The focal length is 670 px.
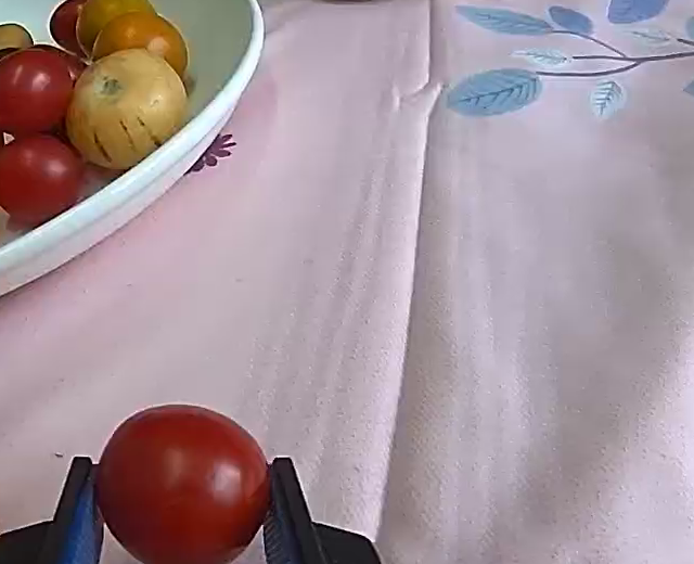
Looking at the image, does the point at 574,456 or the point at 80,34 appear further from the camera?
the point at 80,34

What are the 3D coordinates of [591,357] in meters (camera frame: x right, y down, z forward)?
(0.064, 0.018, 0.164)

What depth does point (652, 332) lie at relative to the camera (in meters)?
0.17

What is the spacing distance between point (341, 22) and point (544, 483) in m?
0.24

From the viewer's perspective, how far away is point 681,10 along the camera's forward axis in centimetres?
27.8

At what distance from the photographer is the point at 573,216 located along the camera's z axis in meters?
0.20

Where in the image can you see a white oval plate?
(234, 48)

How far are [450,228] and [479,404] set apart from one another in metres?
0.06

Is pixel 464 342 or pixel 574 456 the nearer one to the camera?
pixel 574 456

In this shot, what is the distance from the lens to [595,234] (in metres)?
0.19

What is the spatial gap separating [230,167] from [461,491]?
0.458 ft

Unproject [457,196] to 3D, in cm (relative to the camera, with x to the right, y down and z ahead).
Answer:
(3.6, -2.7, 21.2)

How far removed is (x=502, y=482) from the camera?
0.14m

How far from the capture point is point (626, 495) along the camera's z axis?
136mm

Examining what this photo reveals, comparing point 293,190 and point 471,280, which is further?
point 293,190

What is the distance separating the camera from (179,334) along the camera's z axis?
18.2cm

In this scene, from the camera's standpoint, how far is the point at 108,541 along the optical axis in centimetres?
14.0

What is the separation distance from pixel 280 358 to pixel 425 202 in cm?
7.2
